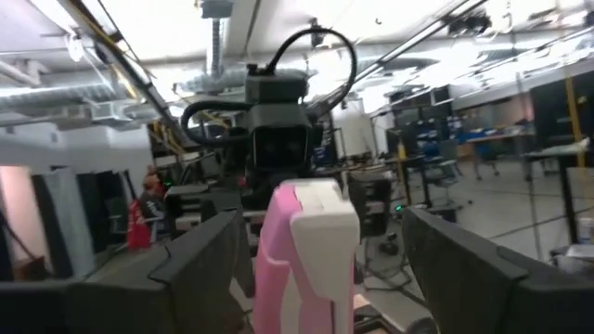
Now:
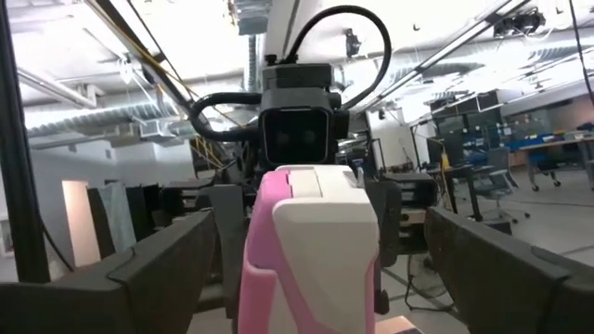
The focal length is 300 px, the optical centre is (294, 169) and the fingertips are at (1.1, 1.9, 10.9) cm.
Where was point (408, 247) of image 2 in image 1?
[369, 232]
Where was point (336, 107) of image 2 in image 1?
[313, 121]
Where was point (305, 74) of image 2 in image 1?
[285, 89]
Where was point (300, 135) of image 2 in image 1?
[283, 146]
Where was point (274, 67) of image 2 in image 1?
[256, 79]
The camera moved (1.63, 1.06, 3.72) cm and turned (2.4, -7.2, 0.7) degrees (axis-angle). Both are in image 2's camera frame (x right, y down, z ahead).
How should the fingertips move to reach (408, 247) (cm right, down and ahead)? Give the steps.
Same point in image 1: (369, 232)
Lens distortion: small
Corrected for the turn = (369, 232) rotated by (-2.4, 7.2, -0.7) degrees = (412, 247)
Parallax in x = 412 - 408 = 4 px, too small to triangulate
Estimated depth ≈ 21.1 cm
Right of the camera = (x - centre x) × depth / focal length = (408 - 294) × 21.1 / 300 = 8.0 cm
Down from the camera = (y - centre y) × depth / focal length = (247 - 169) × 21.1 / 300 = 5.5 cm
From the fingertips = (right, down, depth) - fingertips = (8.0, 5.5, 21.1) - (1.1, 1.9, 10.9) = (6.9, 3.6, 10.2) cm
Between the fingers? no
